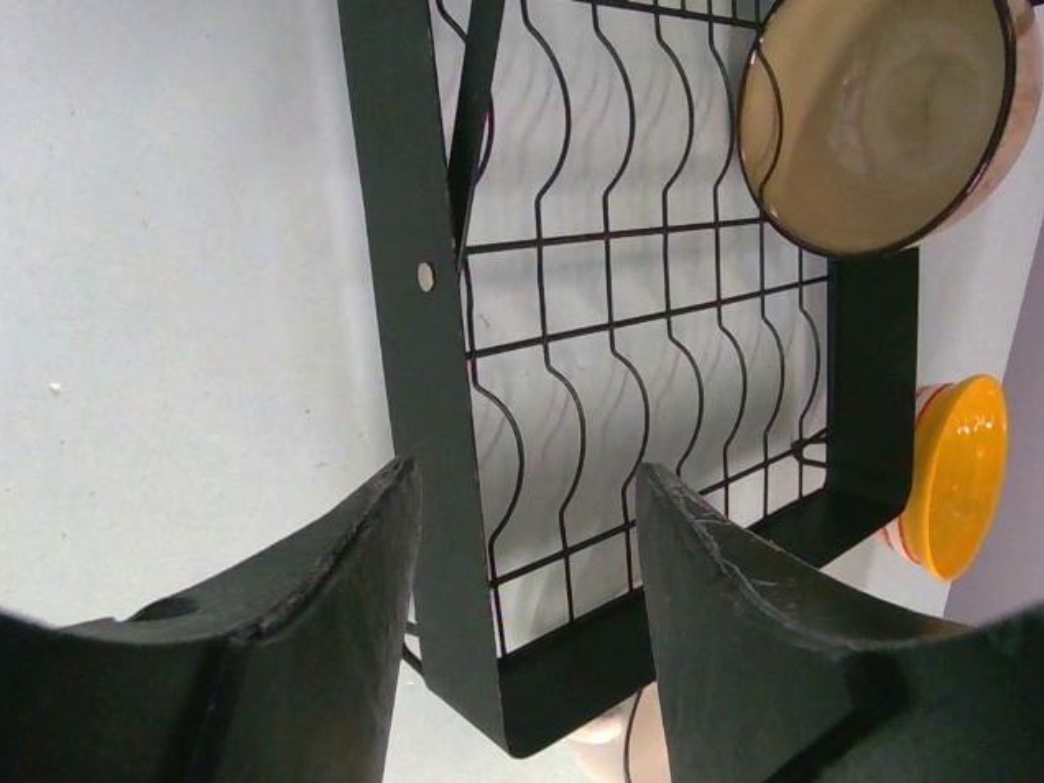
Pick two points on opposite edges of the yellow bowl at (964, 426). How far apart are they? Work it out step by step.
Real size ≈ 12.2 cm
Edge pixels: (937, 578), (971, 379)
Apparent size = √((971 − 937)² + (578 − 379)²) = 202 px
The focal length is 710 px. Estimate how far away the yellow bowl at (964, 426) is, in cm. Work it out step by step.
Distance = focal length × real size ÷ apparent size = 710 × 12.2 ÷ 202 = 42.9 cm
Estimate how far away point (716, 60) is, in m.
0.320
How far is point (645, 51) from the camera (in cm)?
29.3
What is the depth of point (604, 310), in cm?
30.1
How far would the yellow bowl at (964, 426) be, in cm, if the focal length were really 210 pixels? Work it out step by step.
Distance = focal length × real size ÷ apparent size = 210 × 12.2 ÷ 202 = 12.7 cm
